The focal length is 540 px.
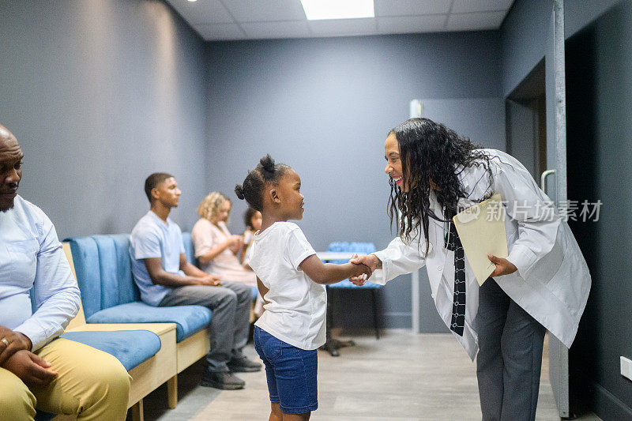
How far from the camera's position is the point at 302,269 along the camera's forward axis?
164 cm

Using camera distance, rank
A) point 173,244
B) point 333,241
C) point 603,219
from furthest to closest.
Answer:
point 333,241 → point 173,244 → point 603,219

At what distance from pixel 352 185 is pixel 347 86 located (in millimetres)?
982

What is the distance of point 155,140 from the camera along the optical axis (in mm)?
4207

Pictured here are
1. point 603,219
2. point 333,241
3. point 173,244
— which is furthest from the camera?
point 333,241

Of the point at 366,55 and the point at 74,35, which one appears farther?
the point at 366,55

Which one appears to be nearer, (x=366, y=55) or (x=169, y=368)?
(x=169, y=368)

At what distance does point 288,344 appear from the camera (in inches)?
63.7

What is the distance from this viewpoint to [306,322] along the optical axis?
1.64m

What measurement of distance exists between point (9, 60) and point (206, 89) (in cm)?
304

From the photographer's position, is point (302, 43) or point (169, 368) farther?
point (302, 43)

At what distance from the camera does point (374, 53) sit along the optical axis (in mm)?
5332

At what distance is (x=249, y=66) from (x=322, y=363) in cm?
309

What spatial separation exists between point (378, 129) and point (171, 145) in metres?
1.99

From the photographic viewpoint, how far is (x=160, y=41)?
436 centimetres

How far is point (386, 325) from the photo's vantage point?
5.22m

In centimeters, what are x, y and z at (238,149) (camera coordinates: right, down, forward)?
(-79, -61, 546)

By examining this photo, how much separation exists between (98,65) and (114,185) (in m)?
0.76

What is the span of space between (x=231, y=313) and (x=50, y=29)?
1883 millimetres

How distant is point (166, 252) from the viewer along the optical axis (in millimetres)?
3371

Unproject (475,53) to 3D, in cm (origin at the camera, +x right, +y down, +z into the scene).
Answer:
(154, -152, 523)

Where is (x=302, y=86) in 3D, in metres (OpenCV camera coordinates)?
(-0.14, -1.24, 5.40)

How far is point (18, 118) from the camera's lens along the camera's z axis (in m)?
2.60
